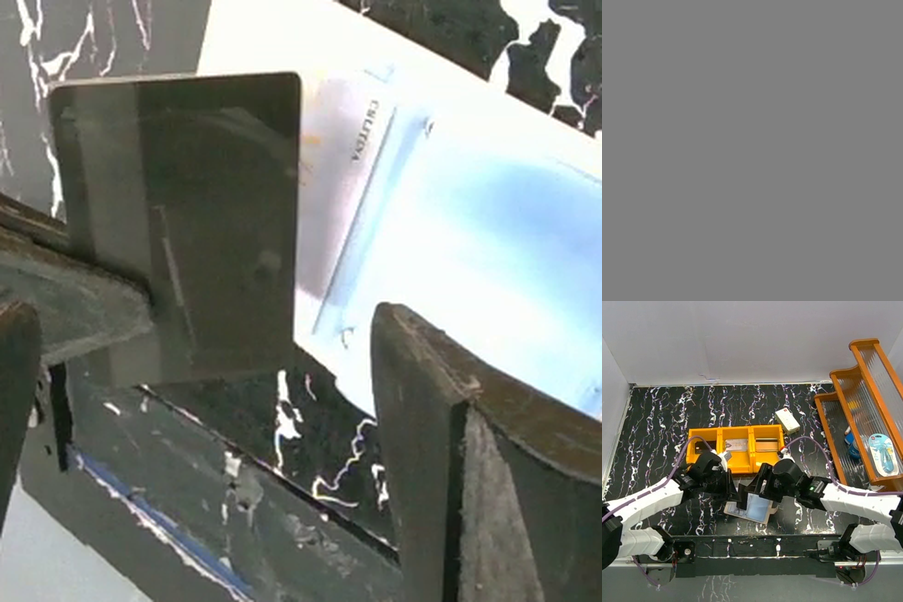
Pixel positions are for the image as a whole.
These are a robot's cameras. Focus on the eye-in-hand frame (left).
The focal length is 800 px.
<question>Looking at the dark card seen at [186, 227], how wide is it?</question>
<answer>5.2cm.</answer>
